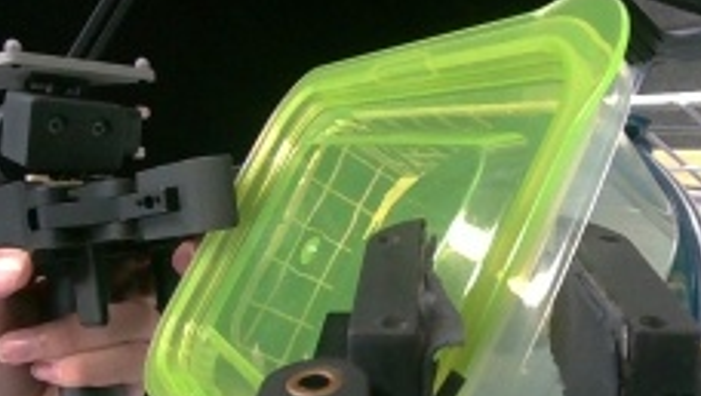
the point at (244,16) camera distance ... 1227 mm
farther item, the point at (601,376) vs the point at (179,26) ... The point at (179,26)
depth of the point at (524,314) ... 90 mm
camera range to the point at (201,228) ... 220 mm
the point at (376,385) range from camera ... 75 mm
